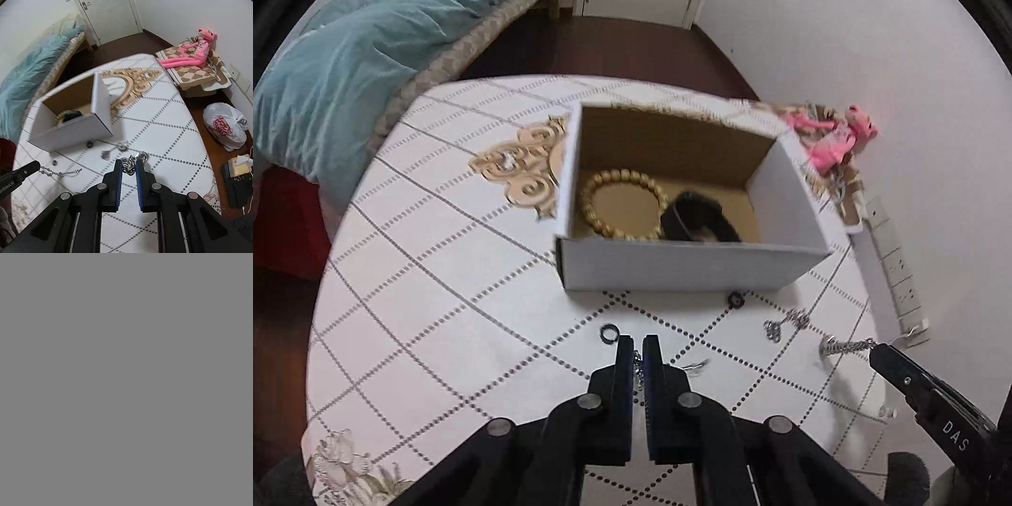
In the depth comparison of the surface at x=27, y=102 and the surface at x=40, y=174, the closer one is the surface at x=40, y=174.
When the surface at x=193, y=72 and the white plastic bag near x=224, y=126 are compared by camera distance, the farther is the surface at x=193, y=72.
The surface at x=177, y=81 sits 574 mm from the camera.
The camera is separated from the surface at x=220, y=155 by 491 mm.
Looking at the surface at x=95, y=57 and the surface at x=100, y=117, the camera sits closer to the surface at x=100, y=117.
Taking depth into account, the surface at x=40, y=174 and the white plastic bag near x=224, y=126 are 681 mm apart.
